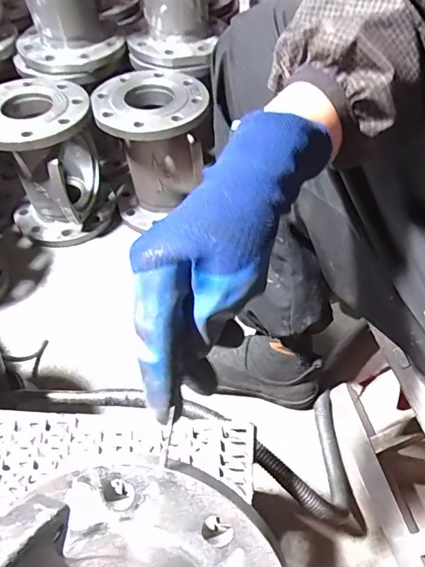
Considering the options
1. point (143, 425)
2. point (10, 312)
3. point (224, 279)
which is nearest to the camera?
point (224, 279)

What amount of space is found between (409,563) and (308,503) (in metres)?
0.152

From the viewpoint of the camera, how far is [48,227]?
88.7cm

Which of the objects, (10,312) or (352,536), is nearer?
(352,536)

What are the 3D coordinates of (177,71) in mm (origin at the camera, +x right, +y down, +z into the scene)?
(-63, -384, 865)

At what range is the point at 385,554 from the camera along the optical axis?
0.508 metres

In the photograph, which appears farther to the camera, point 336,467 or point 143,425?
point 336,467

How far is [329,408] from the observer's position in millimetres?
624

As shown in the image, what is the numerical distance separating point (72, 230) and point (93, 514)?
0.697m

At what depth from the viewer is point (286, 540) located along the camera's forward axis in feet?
1.735

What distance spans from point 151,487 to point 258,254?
0.147 meters

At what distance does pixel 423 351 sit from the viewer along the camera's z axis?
1.256 feet

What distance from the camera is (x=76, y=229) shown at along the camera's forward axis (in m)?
0.883

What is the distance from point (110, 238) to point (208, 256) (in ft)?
2.264

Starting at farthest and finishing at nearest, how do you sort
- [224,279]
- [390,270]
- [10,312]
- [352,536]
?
[10,312] > [352,536] > [390,270] > [224,279]

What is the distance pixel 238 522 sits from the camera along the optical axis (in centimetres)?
24.7

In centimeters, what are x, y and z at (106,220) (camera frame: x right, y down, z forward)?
(-20.9, -12.3, 92.0)

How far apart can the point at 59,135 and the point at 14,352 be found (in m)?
0.350

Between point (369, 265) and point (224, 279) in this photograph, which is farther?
point (369, 265)

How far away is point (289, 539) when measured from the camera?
528mm

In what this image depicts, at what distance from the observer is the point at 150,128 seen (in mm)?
742

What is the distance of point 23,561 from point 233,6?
114.4 centimetres

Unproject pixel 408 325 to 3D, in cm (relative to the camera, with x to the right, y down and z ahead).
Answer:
(17.0, 3.7, 38.1)
